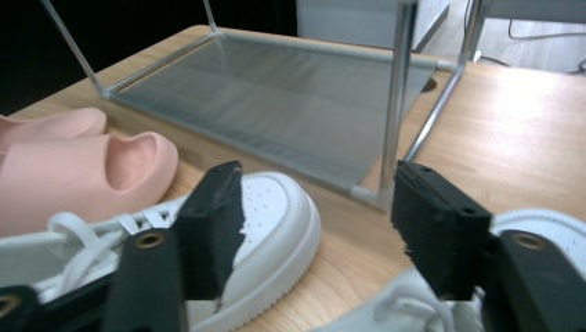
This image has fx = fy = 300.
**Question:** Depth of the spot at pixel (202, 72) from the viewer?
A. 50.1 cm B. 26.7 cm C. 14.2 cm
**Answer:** A

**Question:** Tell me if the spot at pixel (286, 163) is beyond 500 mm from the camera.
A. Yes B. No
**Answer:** B

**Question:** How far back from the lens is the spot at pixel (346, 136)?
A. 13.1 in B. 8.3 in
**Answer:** A

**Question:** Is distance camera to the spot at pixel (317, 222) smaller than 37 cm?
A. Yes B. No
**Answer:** A

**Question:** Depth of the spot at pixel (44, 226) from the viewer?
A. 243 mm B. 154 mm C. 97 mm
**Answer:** A

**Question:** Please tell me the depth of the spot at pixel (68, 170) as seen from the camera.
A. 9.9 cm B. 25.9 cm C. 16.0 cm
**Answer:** B

